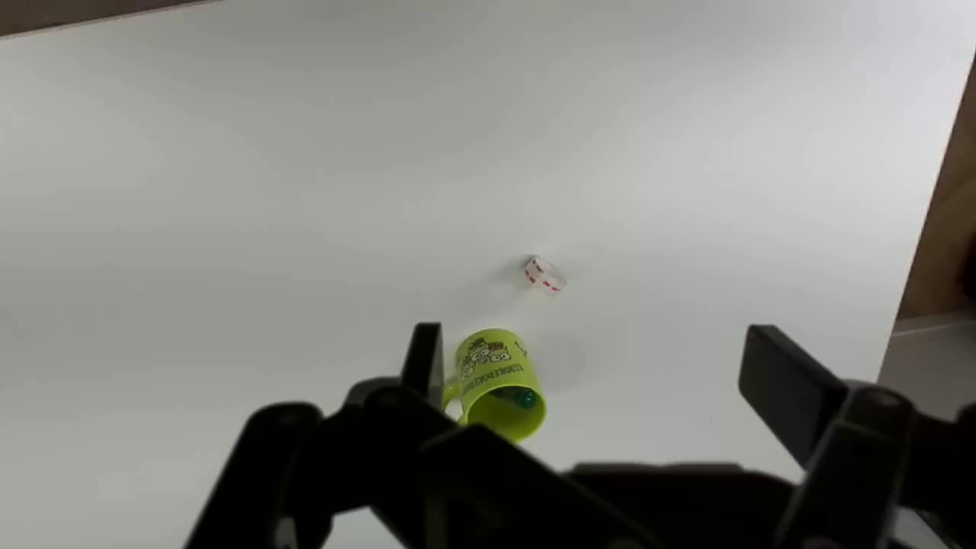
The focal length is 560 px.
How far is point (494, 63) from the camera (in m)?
0.48
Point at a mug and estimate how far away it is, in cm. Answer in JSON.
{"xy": [492, 383], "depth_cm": 55.1}
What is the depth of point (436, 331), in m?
0.15
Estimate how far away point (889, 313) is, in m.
0.73
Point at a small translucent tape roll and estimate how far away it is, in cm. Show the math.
Location: (544, 275)
Opposite edges: (528, 264), (562, 289)
Size in the image = sqrt((562 - 528)^2 + (289 - 264)^2) = 42 px
Actual size: about 4.3 cm
Distance from the camera = focal length * actual size / size in the image = 560 * 4.3 / 42 = 57.3 cm
